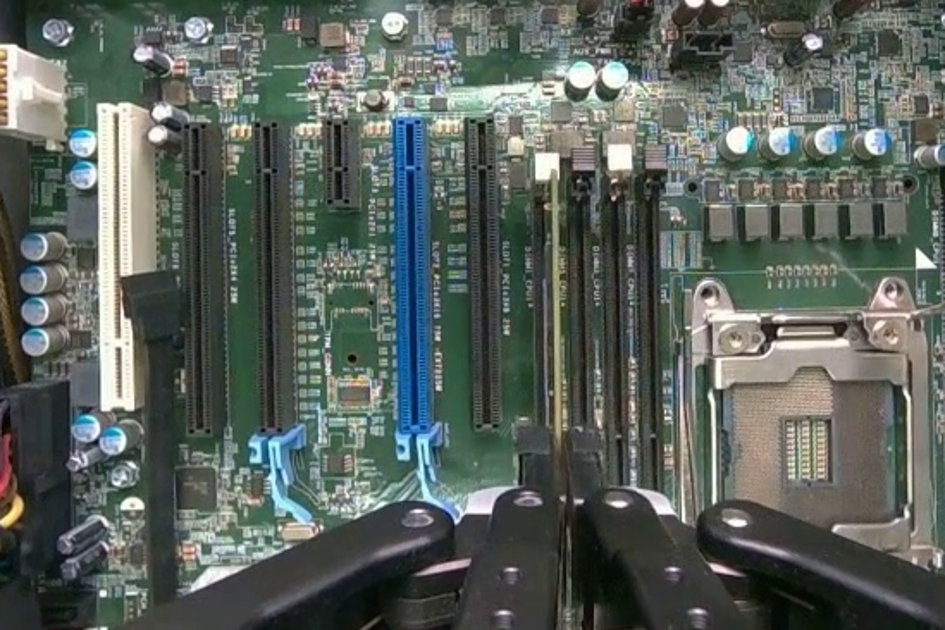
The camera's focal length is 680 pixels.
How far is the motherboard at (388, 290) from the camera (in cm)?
20.5
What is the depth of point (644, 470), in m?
0.200
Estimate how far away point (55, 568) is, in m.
0.192
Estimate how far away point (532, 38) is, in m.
0.204
